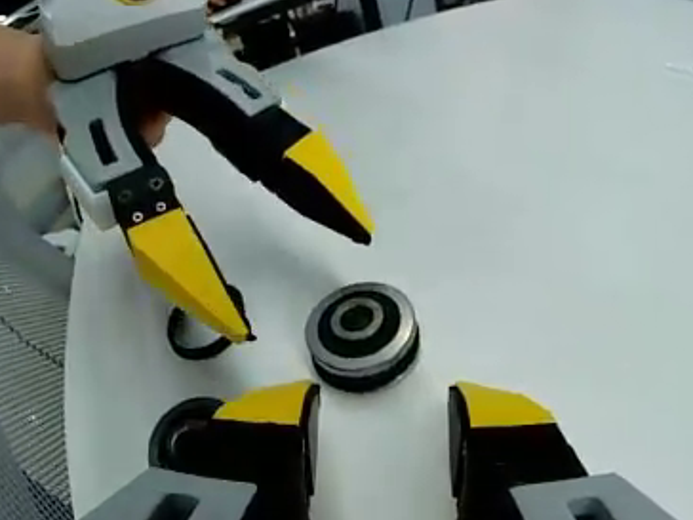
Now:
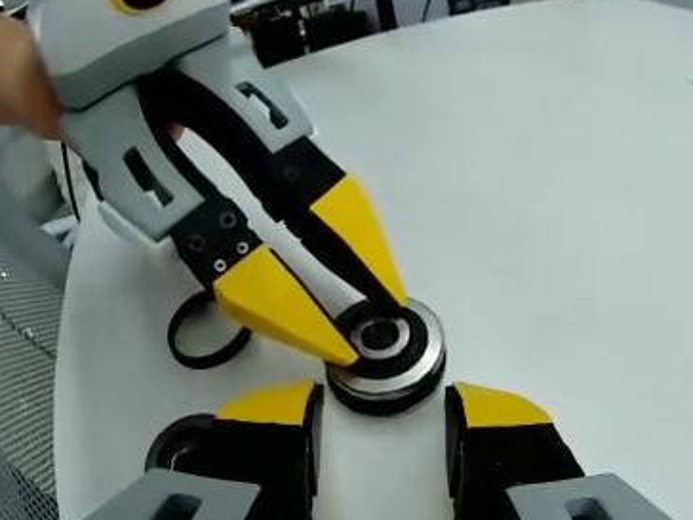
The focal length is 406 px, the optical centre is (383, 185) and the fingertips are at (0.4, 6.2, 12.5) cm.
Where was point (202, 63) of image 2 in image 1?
[185, 55]
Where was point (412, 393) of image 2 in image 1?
[389, 368]
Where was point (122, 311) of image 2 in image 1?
[125, 310]
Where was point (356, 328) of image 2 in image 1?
[335, 313]
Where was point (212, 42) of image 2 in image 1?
[194, 40]
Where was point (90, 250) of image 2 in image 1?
[92, 255]
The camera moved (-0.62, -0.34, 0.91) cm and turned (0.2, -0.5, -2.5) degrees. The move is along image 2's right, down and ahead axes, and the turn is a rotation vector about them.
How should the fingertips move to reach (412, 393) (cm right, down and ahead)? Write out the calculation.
In image 1: (389, 368)
Lens distortion: too large to triangulate
Estimated depth ≈ 11.6 cm
Right of the camera ≈ 0.9 cm
Down from the camera ≈ 6.6 cm
Offset = (right, down, depth) − fingertips = (0.9, 6.6, 11.6) − (0.4, 6.2, 12.5) = (0.5, 0.4, -0.9) cm
If I closed now, would that point be between the fingertips? yes
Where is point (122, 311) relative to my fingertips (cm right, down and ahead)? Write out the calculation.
In image 1: (125, 310)
Lens distortion: too large to triangulate
Estimated depth ≈ 17.8 cm
Right of the camera ≈ -14.0 cm
Down from the camera ≈ 6.8 cm
Offset = (right, down, depth) − fingertips = (-14.0, 6.8, 17.8) − (0.4, 6.2, 12.5) = (-14.4, 0.6, 5.3) cm
If I closed now, would that point be between the fingertips? no
